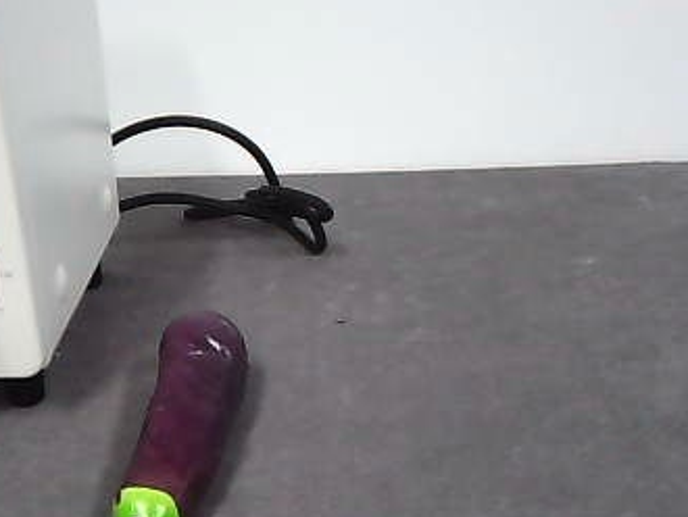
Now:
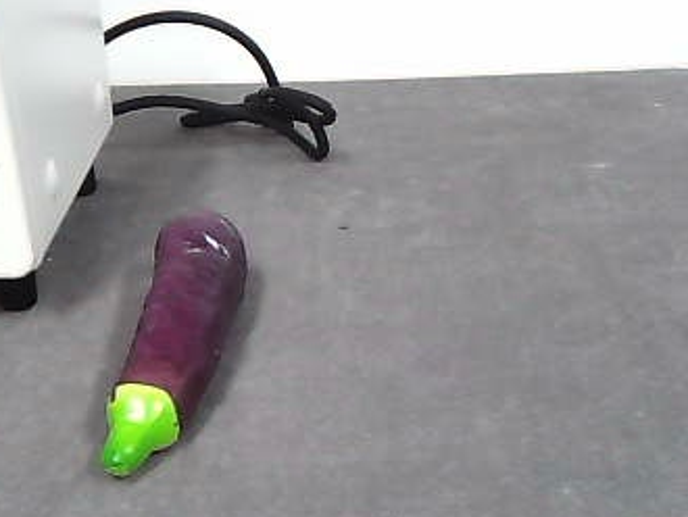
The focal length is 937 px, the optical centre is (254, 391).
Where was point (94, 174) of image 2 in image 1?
[100, 270]
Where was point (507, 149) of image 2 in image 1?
[498, 243]
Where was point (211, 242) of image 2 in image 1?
[213, 344]
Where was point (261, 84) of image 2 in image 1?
[261, 180]
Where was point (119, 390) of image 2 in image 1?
[124, 493]
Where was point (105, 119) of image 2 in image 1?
[111, 218]
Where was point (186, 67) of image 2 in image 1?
[189, 162]
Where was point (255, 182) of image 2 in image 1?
[255, 276]
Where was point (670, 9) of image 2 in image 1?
[653, 108]
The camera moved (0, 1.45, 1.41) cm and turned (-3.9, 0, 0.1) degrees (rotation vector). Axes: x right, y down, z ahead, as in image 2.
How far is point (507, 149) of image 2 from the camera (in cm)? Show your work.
Match in image 1: (498, 243)
Lens distortion: small
Corrected for the turn = (498, 243) rotated by (3.9, 0, -0.1) degrees = (501, 176)
Shift in y = 176 - 149 = 27 px
Pixels from centre = 176 - 391 = -215 px
Depth = (focal length · move down - pixels from centre · move ahead) / shift = (937 · 1.45 - (-215) · 1.41) / 27 = (1358.65 - (-303.15)) / 27 = 1661.8 / 27 = 61.5 cm
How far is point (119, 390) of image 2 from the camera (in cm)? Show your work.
Match in image 1: (124, 493)
Lens distortion: small
Corrected for the turn = (124, 493) rotated by (3.9, 0, -0.1) degrees = (125, 429)
Shift in y = 429 - 390 = 39 px
Pixels from centre = 429 - 391 = 38 px
Depth = (focal length · move down - pixels from centre · move ahead) / shift = (937 · 1.45 - 38 · 1.41) / 39 = (1358.65 - 53.58) / 39 = 1305.07 / 39 = 33.5 cm
